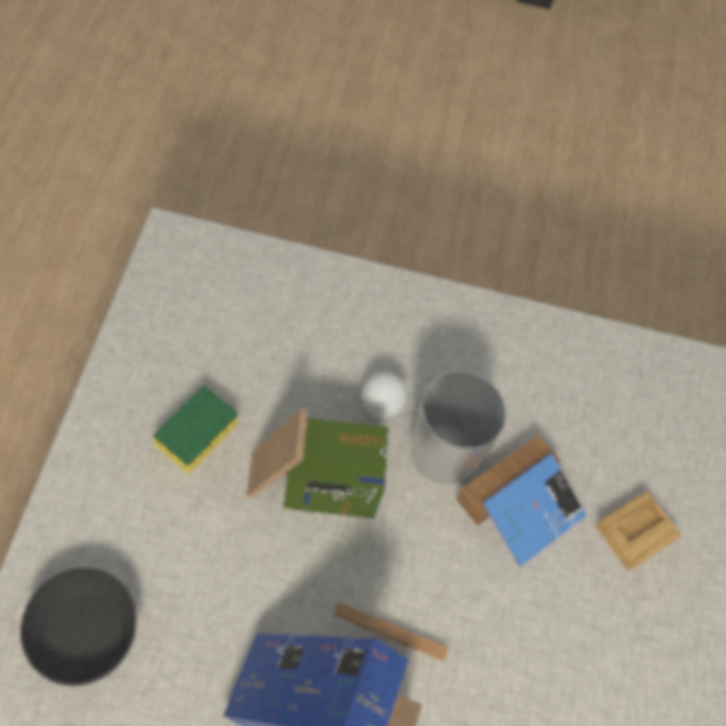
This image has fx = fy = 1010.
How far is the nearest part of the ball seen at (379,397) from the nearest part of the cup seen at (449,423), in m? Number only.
0.025
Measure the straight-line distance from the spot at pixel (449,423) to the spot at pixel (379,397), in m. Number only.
0.104
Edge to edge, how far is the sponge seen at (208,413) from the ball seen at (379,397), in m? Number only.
0.151
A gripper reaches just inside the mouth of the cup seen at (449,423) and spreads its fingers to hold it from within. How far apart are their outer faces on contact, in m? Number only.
0.092
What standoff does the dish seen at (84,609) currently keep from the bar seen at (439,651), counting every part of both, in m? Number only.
0.213
